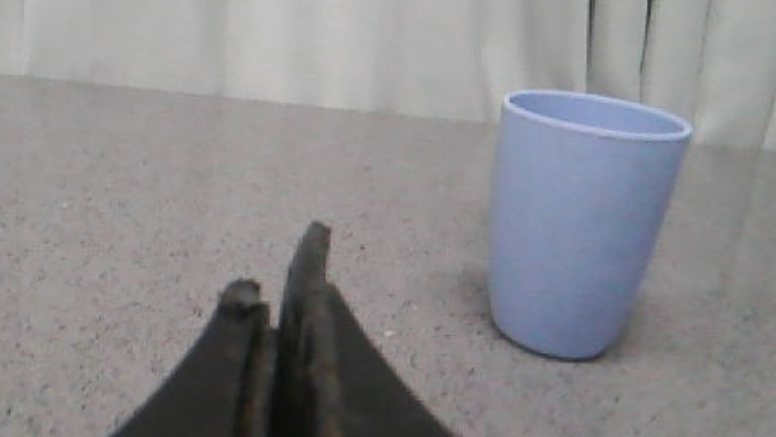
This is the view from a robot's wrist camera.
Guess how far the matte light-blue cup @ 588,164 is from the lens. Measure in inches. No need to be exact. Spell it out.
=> fourteen inches
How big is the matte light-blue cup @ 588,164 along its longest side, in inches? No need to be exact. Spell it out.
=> five inches
